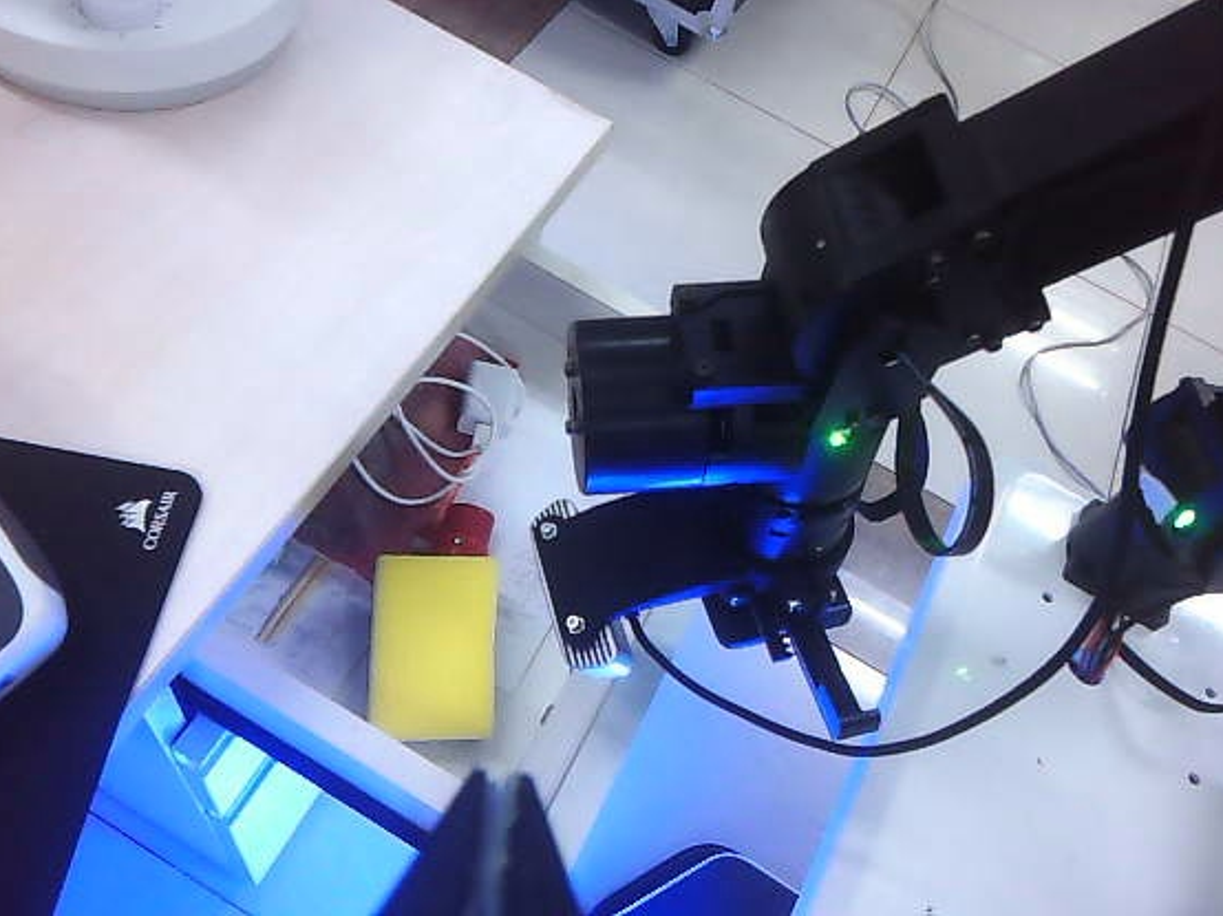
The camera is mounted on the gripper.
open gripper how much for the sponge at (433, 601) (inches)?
2.7 in, roughly.
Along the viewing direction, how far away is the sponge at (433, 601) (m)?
0.579 m or so.
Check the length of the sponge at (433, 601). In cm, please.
Looks like 10.0 cm.
